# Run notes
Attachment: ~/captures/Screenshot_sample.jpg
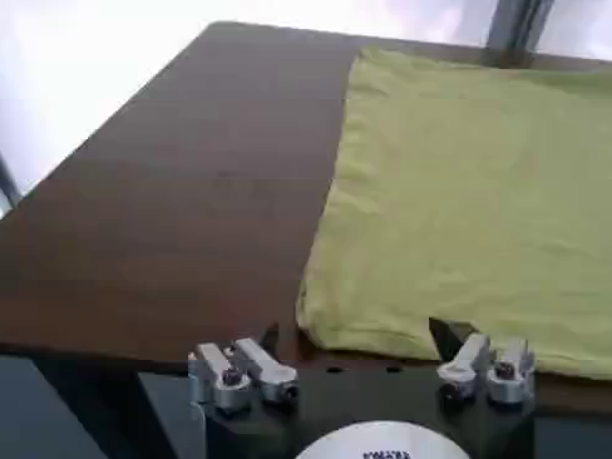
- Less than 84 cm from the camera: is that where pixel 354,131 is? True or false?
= true
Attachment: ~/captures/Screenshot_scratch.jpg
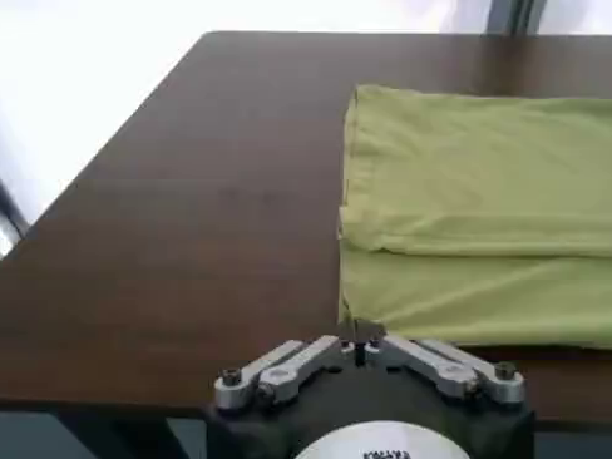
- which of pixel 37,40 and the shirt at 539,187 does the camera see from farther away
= pixel 37,40
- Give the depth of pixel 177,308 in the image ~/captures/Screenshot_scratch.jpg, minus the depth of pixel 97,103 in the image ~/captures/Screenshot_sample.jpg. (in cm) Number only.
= -69.7
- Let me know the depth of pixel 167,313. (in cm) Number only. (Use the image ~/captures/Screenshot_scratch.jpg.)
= 26.1
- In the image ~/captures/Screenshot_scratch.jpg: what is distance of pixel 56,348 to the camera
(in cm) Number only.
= 24.9
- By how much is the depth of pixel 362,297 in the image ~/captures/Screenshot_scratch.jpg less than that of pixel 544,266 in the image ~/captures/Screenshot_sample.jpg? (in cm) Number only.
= 5.4
